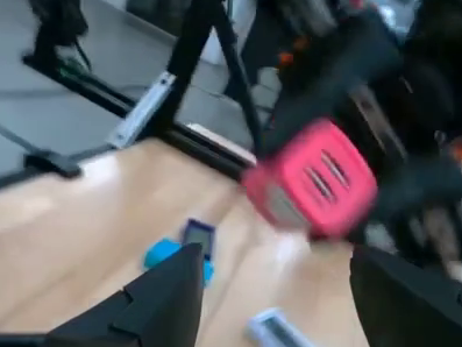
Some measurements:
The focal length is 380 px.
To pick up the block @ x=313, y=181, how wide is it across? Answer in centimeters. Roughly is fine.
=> Somewhere near 4 centimeters.
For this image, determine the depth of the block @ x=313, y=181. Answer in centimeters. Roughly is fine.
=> I'd say 14 centimeters.
